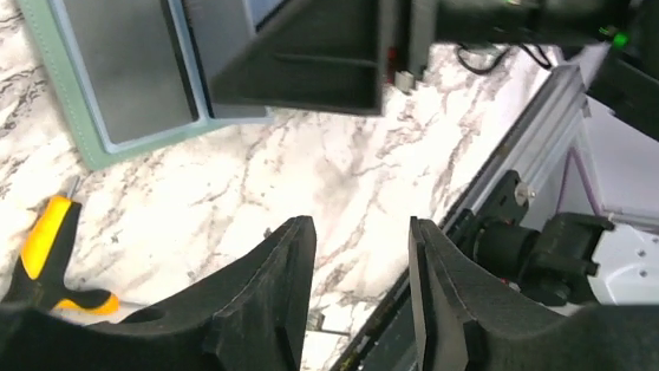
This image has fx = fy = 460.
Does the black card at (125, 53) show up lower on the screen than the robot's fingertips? No.
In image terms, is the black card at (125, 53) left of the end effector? Yes
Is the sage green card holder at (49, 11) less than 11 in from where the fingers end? Yes
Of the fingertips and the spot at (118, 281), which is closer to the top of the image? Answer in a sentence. The fingertips are nearer the top of the image than the spot at (118, 281).
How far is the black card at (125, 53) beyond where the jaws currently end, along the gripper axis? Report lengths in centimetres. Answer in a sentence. The fingertips would draw level with the black card at (125, 53) after a forward move of 13.3 cm.
